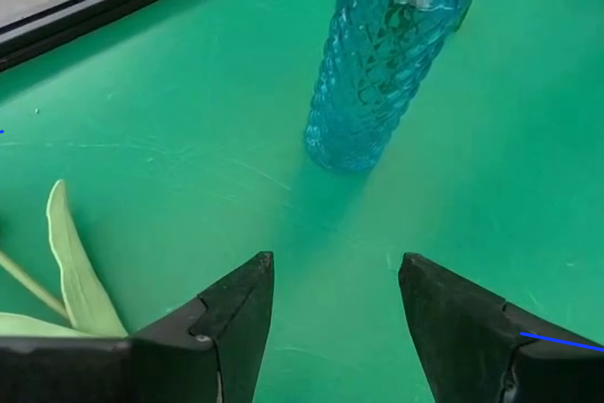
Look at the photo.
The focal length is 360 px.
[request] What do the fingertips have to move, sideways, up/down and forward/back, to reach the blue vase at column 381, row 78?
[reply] right 2.9 centimetres, up 5.3 centimetres, forward 7.9 centimetres
